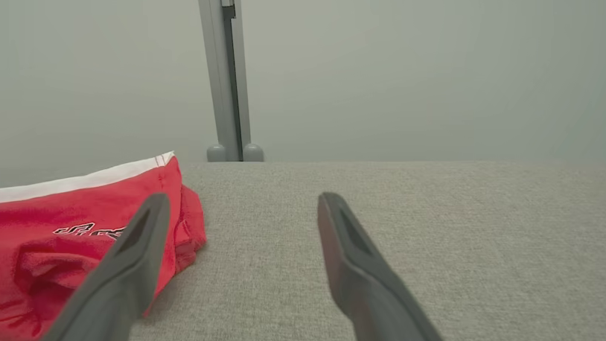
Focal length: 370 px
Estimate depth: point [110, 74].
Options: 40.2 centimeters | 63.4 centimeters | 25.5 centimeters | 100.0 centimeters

63.4 centimeters

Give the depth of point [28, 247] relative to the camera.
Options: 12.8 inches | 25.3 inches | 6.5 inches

6.5 inches

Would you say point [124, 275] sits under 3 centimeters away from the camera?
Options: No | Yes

No

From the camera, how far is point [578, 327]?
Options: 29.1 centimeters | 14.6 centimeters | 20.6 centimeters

20.6 centimeters

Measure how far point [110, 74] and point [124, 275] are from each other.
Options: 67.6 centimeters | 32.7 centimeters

67.6 centimeters

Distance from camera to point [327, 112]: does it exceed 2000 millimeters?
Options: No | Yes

No

